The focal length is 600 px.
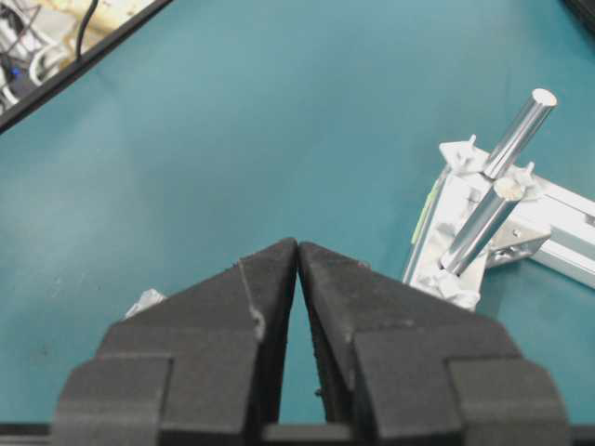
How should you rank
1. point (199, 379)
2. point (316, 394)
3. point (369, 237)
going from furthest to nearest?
point (369, 237) → point (316, 394) → point (199, 379)

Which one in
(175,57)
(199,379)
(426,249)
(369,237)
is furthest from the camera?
(175,57)

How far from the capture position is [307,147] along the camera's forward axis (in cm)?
34.9

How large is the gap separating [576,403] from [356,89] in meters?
0.227

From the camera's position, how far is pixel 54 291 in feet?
0.828

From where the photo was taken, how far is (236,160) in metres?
0.328

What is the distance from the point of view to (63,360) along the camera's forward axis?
0.234 metres

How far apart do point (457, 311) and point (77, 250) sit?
0.702ft

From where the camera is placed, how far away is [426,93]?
1.343ft

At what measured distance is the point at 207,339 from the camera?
7.9 cm

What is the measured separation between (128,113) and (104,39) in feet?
0.213

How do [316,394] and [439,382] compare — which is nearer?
[439,382]

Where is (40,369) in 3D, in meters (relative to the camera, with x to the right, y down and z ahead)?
(-0.097, 0.053, 0.231)

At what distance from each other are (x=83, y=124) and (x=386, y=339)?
0.277 metres

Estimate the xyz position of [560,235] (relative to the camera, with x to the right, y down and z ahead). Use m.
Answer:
(0.132, 0.002, 0.300)

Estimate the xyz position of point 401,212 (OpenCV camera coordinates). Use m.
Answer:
(0.059, -0.011, 0.331)

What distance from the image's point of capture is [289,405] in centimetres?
24.3

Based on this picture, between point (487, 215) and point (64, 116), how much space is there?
220mm

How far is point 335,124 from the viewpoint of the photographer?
368 millimetres

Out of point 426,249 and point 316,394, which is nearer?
point 316,394

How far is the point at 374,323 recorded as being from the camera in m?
0.086

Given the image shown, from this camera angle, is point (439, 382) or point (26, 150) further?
point (26, 150)

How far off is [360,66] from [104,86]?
0.561 ft
